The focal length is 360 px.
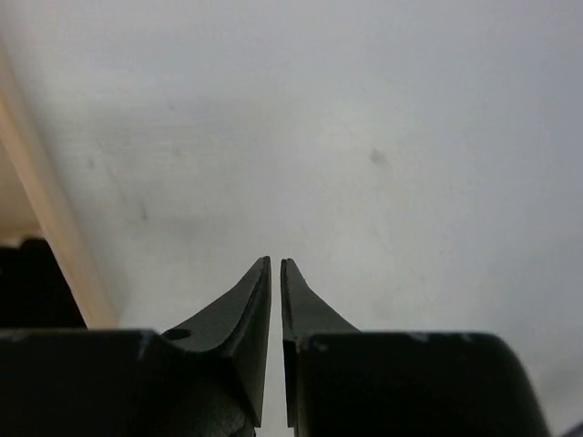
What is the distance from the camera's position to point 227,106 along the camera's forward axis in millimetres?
247

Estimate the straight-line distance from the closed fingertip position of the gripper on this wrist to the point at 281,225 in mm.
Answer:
133

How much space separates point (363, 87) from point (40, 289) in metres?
0.27

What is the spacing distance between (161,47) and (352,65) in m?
0.14

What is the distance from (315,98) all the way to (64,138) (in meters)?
0.17

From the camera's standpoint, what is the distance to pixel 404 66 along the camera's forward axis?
30.5cm

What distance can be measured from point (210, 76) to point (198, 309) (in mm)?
165

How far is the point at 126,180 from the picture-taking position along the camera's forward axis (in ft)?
0.75

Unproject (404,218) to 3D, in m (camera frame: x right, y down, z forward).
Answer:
(0.108, -0.004, 0.336)

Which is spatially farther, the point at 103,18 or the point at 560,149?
the point at 560,149

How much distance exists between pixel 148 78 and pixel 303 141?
0.383ft

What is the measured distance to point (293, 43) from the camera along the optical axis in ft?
0.85

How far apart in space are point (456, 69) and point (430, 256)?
17.9 centimetres

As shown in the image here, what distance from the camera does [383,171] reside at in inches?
12.40

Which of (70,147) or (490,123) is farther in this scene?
(490,123)

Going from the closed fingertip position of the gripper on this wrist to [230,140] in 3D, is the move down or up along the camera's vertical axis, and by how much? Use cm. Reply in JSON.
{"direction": "up", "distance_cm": 7.5}

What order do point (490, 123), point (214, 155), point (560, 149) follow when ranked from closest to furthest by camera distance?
point (214, 155)
point (490, 123)
point (560, 149)

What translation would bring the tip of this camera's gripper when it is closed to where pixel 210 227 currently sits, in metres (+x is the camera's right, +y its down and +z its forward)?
(-0.051, -0.014, 0.108)

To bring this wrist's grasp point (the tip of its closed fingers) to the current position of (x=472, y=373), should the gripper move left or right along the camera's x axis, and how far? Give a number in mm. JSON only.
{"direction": "right", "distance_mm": 21}

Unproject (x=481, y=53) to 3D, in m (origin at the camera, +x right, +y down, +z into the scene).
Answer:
(0.184, -0.163, 0.340)

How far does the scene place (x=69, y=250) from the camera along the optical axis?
8.68 inches

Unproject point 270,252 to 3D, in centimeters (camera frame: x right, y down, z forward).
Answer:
(-1.5, 2.3, 28.1)

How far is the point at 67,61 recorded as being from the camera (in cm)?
20.4

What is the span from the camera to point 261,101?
25.7cm

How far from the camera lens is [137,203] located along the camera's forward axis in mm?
233

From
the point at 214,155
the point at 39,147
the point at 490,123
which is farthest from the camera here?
the point at 490,123

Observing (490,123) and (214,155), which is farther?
(490,123)
